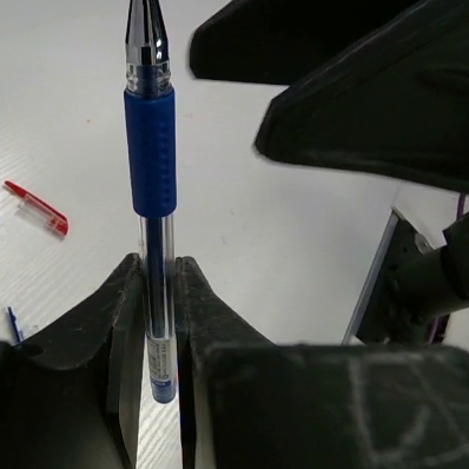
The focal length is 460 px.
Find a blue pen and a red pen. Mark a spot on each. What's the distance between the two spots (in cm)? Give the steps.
Blue pen: at (147, 96), depth ≈ 9.0 cm
Red pen: at (53, 218), depth ≈ 30.5 cm
Offset across the image ≈ 8.1 cm
Depth offset = 30.5 − 9.0 = 21.5 cm
Total distance = √(offset across the image² + depth offset²) = √(8.1² + 21.5²) = 23.0 cm
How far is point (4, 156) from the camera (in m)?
0.307
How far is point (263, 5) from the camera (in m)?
0.126
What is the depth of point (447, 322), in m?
0.513
